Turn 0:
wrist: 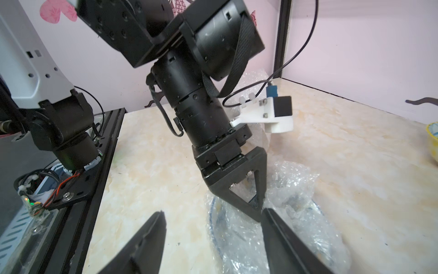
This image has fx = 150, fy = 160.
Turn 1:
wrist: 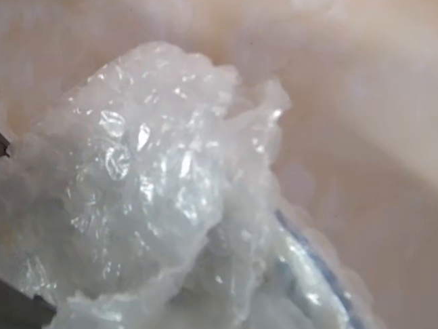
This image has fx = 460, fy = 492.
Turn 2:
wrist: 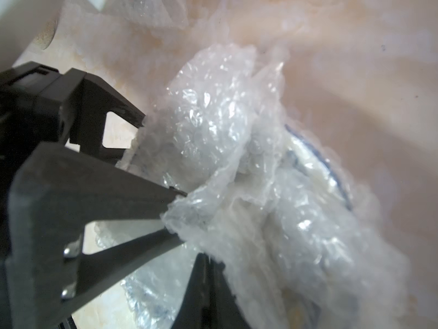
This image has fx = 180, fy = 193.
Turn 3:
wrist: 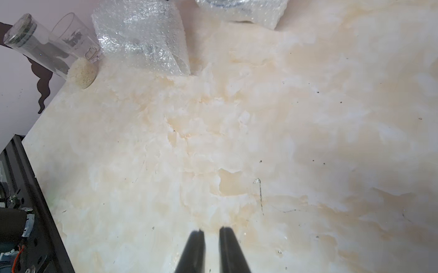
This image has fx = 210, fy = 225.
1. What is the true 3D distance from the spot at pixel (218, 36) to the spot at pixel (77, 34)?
36.6 cm.
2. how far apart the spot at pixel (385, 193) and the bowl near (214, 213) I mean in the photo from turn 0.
27.6 cm.
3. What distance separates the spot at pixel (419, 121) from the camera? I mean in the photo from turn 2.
10.6 cm.
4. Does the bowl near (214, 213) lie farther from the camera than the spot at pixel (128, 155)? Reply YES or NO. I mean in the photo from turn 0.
NO.
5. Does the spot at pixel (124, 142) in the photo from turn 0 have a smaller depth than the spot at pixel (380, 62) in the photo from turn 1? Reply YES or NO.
NO.
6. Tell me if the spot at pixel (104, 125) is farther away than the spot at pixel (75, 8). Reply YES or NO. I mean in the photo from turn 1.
NO.
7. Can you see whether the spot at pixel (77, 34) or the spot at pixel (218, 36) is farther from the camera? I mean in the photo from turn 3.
The spot at pixel (77, 34).
